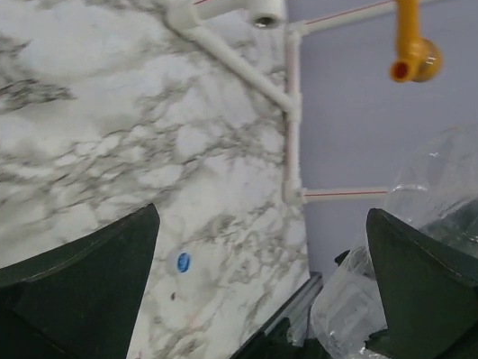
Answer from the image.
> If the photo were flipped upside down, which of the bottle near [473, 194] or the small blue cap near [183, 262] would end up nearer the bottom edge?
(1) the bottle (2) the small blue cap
1
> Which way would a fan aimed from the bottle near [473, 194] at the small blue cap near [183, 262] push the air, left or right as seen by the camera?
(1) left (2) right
1
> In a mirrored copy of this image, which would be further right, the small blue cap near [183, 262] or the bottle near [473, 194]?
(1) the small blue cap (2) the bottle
1
